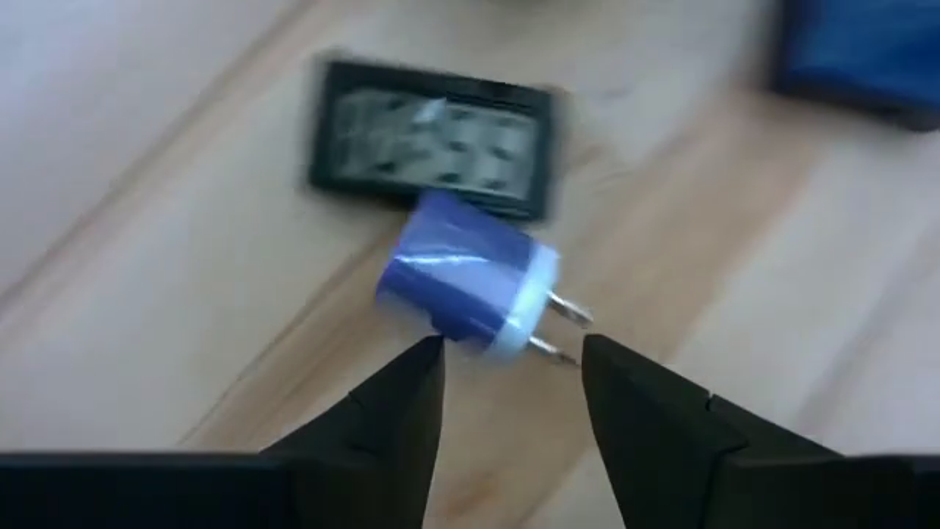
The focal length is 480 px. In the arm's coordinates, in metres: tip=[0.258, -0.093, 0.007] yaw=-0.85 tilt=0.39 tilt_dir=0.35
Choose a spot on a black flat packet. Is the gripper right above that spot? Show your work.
Black flat packet: at (434, 140)
Spot straight below the gripper: (518, 353)
Offset right in the image ~ -0.018 m
Offset up in the image ~ 0.051 m
Image right, in the arm's axes = (cos(yaw), sin(yaw)) = (cos(-0.85), sin(-0.85)) = (0.660, -0.751)
Image up, in the arm's axes = (-sin(yaw), cos(yaw)) = (0.751, 0.660)
Move = offset right * image right + offset up * image up = -0.018 * (0.660, -0.751) + 0.051 * (0.751, 0.660) = (0.026, 0.047) m
New position = tip + move = (0.258, -0.093) + (0.026, 0.047) = (0.284, -0.046) m
Distance to move = sqrt(0.026**2 + 0.047**2) = 0.054 m
Lined up (within 0.02 m)? 0.054 >= 0.02, so no
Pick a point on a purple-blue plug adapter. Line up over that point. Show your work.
Purple-blue plug adapter: at (467, 285)
Spot straight below the gripper: (518, 353)
Offset right in the image ~ -0.012 m
Offset up in the image ~ 0.015 m
Image right, in the arm's axes = (cos(yaw), sin(yaw)) = (cos(-0.85), sin(-0.85)) = (0.660, -0.751)
Image up, in the arm's axes = (-sin(yaw), cos(yaw)) = (0.751, 0.660)
Move = offset right * image right + offset up * image up = -0.012 * (0.660, -0.751) + 0.015 * (0.751, 0.660) = (0.003, 0.019) m
New position = tip + move = (0.258, -0.093) + (0.003, 0.019) = (0.261, -0.074) m
Distance to move = sqrt(0.003**2 + 0.019**2) = 0.019 m
Lined up before moving (within 0.02 m)? 0.019 < 0.02, so yes
